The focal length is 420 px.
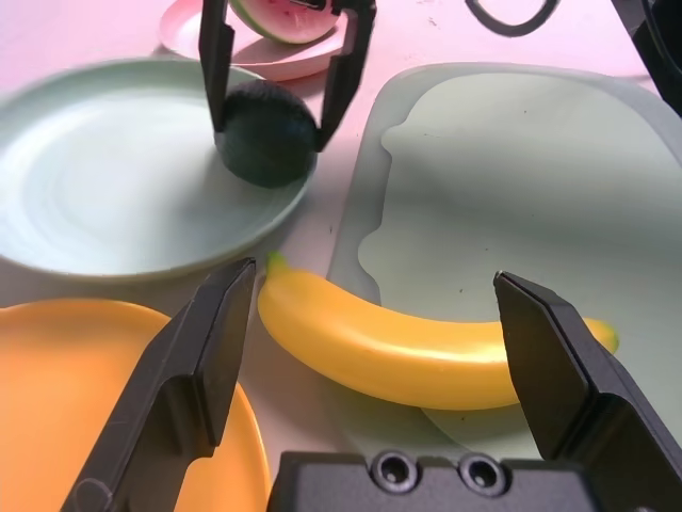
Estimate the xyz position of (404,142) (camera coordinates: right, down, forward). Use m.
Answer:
(0.043, -0.079, 0.284)

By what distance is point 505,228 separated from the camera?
232mm

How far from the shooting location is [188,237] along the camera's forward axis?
0.235 meters

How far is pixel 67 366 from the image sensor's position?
188 mm

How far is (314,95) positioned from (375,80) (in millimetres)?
52

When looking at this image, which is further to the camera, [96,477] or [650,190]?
[650,190]

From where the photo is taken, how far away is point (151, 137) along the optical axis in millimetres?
289

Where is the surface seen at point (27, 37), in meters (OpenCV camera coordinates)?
(-0.304, -0.214, 0.405)

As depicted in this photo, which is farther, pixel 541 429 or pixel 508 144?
pixel 508 144

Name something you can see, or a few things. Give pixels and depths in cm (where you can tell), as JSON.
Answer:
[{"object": "pink plate", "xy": [191, 28]}, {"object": "banana", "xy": [426, 352], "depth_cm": 15.3}]

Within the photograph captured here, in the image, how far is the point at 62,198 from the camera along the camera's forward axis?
0.255 meters

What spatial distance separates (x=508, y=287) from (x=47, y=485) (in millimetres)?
181

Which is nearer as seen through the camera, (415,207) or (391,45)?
(415,207)

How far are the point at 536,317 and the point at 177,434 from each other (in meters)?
0.082

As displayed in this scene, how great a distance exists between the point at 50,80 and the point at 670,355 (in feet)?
1.296

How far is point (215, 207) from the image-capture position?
0.248 metres

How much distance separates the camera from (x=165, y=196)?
25.6cm

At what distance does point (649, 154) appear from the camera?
10.42 inches
